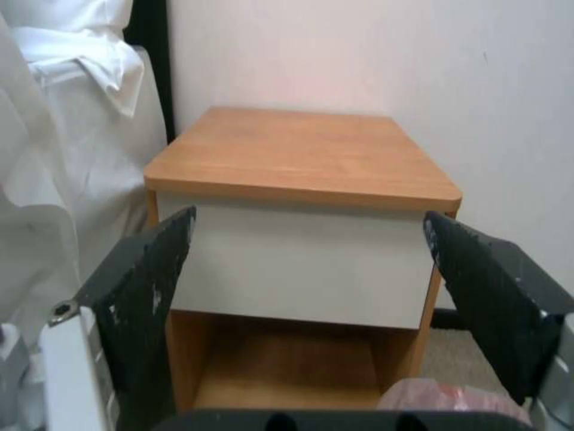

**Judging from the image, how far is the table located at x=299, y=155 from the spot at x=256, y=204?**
3.9 inches

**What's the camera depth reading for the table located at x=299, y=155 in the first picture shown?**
16.6 inches

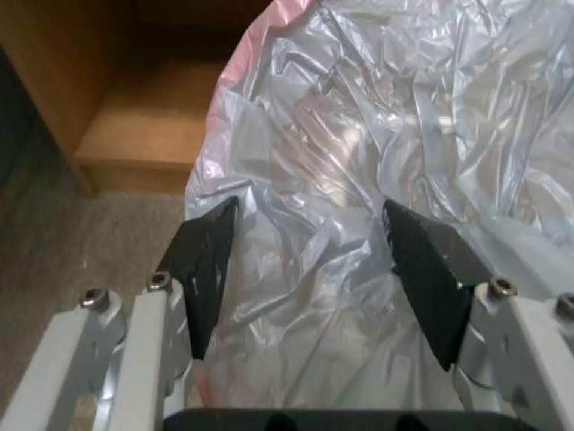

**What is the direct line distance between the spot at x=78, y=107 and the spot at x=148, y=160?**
4.7 inches

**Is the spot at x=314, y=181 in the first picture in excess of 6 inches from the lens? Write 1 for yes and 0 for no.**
1

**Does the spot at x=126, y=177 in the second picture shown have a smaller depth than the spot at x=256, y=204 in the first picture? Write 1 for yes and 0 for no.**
0

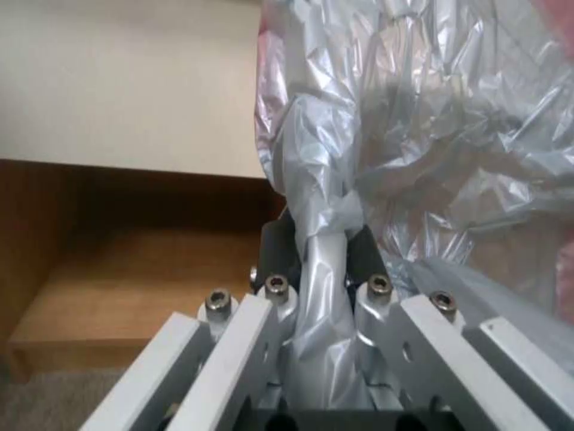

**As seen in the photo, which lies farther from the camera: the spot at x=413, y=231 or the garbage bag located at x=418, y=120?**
the spot at x=413, y=231

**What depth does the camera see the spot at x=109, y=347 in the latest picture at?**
16.4 inches

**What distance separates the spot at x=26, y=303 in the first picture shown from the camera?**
8.7 inches

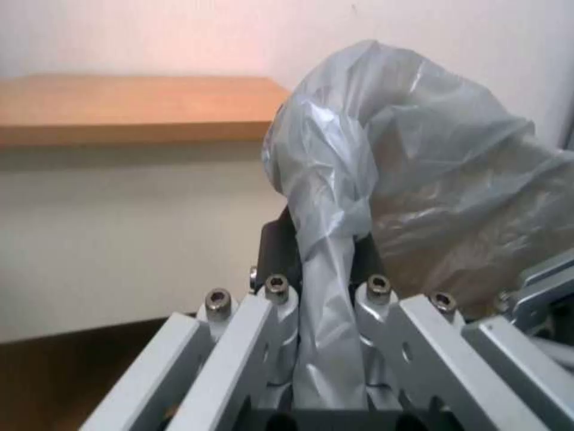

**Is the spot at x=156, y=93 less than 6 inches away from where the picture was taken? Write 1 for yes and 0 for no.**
0

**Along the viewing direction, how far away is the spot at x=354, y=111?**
4.7 inches

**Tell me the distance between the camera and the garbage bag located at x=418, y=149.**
5.4 inches

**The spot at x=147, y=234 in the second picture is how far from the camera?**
16.7 inches

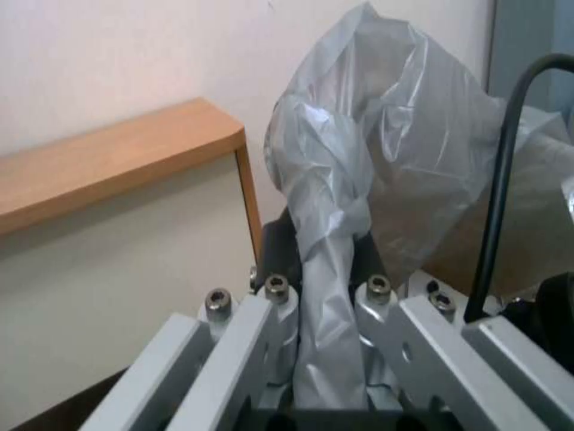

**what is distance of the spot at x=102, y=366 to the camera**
12.0 inches

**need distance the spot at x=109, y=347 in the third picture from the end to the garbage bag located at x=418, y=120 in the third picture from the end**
18.1 inches

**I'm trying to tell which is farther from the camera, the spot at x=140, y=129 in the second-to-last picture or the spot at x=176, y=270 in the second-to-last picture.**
the spot at x=176, y=270 in the second-to-last picture

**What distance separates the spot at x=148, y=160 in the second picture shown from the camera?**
16.4 inches

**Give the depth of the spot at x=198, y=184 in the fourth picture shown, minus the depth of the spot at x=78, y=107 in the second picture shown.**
-5.6 inches

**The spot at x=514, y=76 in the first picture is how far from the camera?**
23.4 inches

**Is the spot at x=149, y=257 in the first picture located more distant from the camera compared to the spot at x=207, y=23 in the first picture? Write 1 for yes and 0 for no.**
0

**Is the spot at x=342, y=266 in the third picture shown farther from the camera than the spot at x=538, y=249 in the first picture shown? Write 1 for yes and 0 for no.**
0

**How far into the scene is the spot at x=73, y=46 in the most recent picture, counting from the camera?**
19.1 inches

